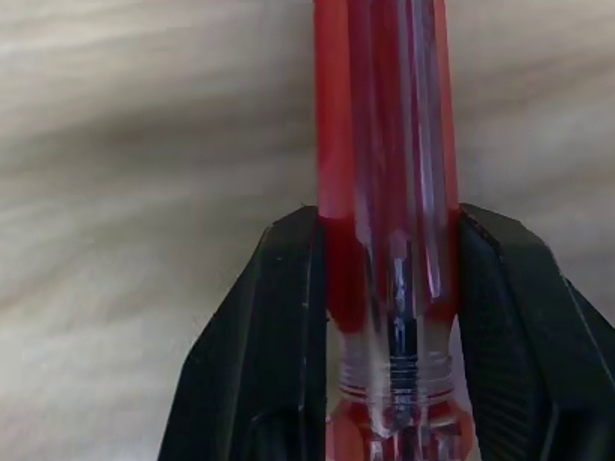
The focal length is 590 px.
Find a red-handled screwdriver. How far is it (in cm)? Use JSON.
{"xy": [389, 203], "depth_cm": 8.8}
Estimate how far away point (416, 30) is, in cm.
9.5
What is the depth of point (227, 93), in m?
0.112
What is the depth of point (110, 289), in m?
0.106
